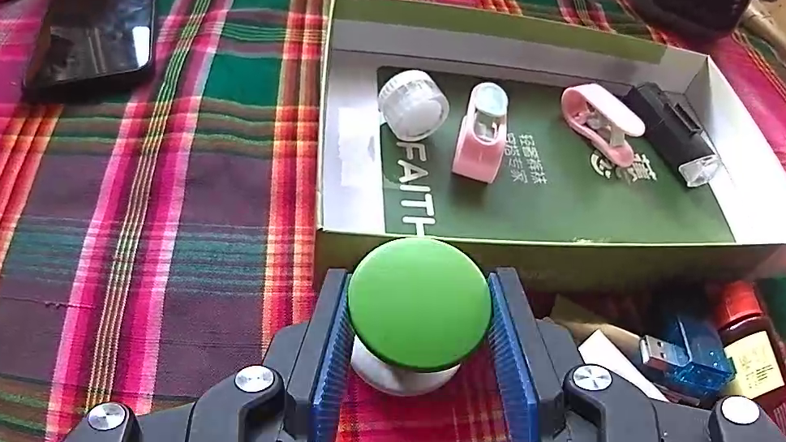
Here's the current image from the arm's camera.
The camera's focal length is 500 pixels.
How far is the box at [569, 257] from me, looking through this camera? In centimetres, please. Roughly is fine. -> 16 centimetres
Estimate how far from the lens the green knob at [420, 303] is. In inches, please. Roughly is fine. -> 4 inches
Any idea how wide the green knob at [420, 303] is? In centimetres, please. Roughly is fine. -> 3 centimetres
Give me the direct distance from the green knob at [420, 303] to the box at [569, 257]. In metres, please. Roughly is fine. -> 0.07 metres
